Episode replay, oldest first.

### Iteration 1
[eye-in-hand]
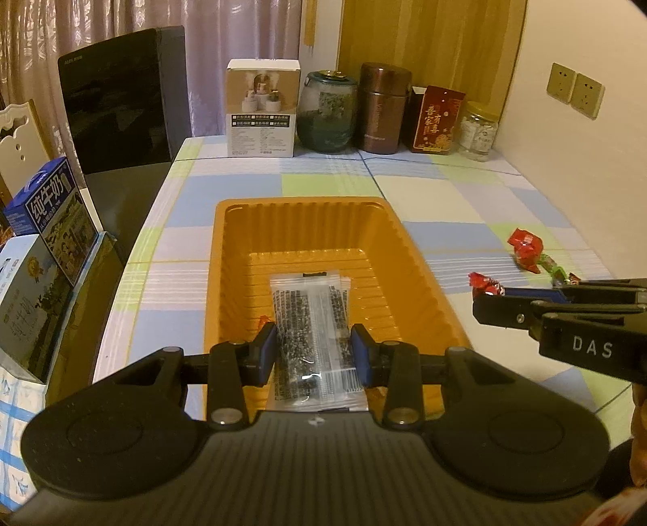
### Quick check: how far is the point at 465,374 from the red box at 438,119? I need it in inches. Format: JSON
{"answer_in": 26.6}

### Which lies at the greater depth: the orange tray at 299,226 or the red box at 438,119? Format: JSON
{"answer": "red box"}

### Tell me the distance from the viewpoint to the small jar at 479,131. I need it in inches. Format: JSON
{"answer_in": 24.6}

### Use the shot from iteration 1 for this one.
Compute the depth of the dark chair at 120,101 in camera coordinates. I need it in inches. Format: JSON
{"answer_in": 22.9}


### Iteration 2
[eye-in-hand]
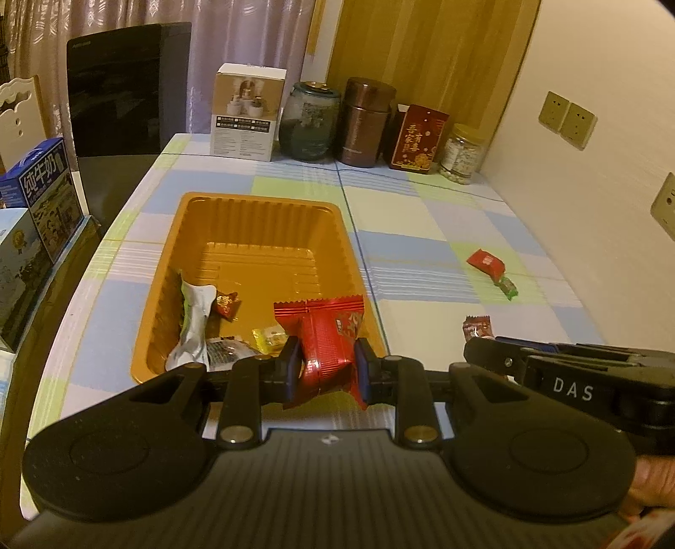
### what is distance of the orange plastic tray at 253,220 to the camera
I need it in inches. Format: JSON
{"answer_in": 16.3}

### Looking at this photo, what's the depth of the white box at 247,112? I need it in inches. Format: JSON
{"answer_in": 21.5}

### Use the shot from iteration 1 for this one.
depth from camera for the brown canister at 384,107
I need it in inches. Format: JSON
{"answer_in": 22.3}

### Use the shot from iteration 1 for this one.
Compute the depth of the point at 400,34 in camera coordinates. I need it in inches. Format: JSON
{"answer_in": 20.9}


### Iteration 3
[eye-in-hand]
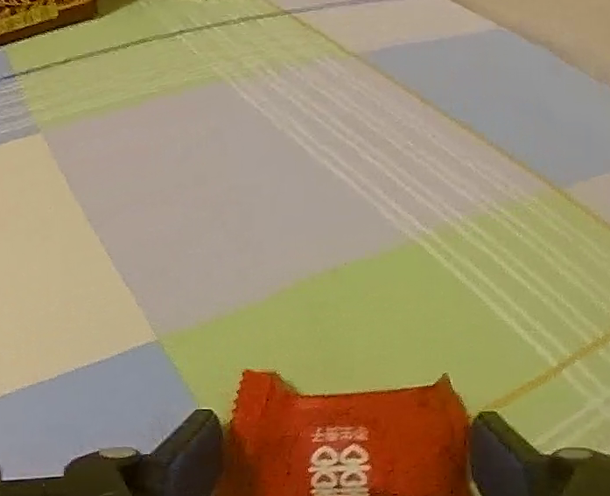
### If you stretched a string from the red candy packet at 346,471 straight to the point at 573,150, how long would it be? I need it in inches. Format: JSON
{"answer_in": 8.5}

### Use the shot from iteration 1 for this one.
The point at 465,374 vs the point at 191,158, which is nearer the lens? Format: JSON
{"answer": "point at 465,374"}


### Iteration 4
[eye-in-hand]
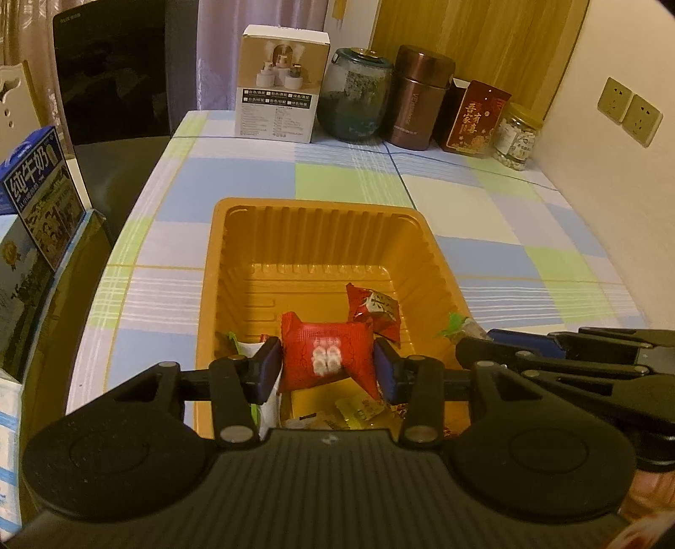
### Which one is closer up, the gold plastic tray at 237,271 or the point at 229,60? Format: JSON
{"answer": "gold plastic tray at 237,271"}


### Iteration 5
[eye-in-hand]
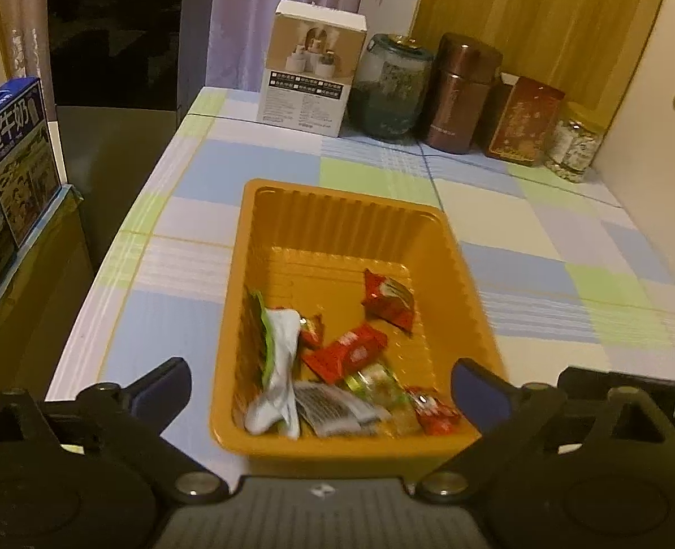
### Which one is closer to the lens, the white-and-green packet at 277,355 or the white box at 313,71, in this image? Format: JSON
{"answer": "white-and-green packet"}

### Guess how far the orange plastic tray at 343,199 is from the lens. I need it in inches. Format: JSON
{"answer_in": 16.6}

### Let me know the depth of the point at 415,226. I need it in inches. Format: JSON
{"answer_in": 17.6}

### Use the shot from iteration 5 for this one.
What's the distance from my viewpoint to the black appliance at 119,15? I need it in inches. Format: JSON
{"answer_in": 24.5}

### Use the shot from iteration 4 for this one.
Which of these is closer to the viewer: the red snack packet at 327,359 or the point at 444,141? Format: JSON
{"answer": "red snack packet at 327,359"}

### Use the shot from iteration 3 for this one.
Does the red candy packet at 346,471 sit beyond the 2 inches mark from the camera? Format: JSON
{"answer": true}

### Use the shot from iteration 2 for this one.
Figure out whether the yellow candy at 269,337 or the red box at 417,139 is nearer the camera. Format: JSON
{"answer": "yellow candy"}

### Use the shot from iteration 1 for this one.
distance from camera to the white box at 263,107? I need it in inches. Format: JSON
{"answer_in": 19.9}

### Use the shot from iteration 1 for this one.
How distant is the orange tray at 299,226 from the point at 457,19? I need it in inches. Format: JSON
{"answer_in": 26.1}

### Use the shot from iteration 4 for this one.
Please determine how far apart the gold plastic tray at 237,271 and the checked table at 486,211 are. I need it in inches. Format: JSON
{"answer_in": 16.1}

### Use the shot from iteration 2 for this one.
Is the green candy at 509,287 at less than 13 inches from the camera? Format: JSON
{"answer": false}

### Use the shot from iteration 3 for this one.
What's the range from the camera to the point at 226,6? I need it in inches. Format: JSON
{"answer_in": 15.9}

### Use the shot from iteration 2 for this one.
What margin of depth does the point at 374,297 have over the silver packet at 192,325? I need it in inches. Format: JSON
{"answer_in": 5.2}

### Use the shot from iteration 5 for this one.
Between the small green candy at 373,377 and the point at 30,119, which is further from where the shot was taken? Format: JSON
{"answer": "point at 30,119"}

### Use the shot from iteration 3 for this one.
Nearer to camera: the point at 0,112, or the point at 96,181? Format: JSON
{"answer": "point at 96,181"}

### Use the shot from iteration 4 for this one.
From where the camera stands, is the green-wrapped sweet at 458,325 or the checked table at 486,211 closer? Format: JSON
{"answer": "green-wrapped sweet"}

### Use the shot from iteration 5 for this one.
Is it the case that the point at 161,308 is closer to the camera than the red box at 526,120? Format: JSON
{"answer": true}

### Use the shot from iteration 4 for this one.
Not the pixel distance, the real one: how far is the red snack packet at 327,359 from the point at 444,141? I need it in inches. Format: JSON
{"answer_in": 23.3}

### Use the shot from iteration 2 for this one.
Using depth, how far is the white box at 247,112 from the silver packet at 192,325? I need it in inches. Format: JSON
{"answer_in": 17.6}

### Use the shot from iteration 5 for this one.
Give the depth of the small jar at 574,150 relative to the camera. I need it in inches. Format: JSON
{"answer_in": 27.7}

